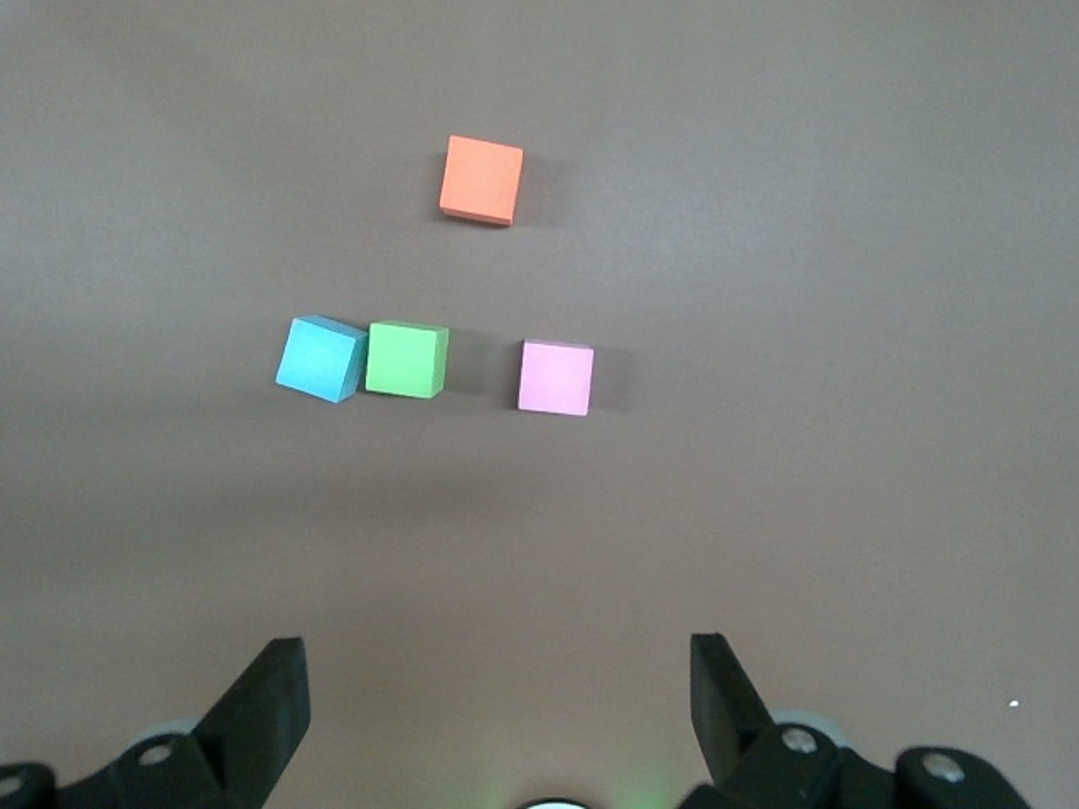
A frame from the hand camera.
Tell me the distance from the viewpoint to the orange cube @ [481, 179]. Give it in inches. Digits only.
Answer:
21.7
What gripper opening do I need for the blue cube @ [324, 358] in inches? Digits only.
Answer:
2.7
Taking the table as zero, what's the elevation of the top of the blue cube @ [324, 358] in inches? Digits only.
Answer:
2.4
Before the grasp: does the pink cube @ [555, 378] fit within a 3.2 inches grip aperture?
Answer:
Yes
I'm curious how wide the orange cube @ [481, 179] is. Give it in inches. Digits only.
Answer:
2.4
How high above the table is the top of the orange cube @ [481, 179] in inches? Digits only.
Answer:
2.3
